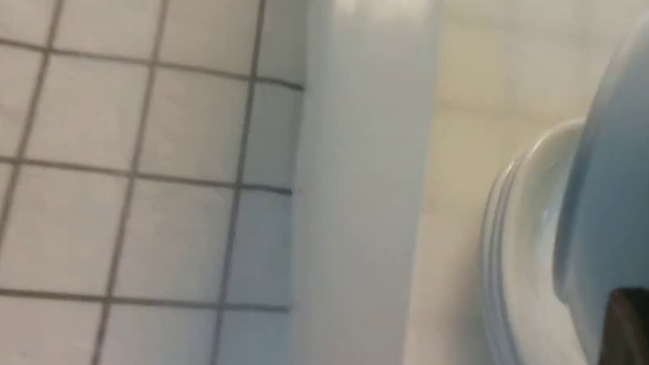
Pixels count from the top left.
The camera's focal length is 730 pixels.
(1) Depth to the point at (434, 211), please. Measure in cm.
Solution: 30.8 centimeters
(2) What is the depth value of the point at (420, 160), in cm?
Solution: 31.1 centimeters
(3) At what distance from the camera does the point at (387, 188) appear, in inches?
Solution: 12.0 inches
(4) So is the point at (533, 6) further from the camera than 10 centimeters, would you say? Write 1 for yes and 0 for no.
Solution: 1
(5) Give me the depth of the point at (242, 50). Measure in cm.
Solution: 31.7 centimeters
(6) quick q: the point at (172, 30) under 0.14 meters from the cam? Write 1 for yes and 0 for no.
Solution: 0
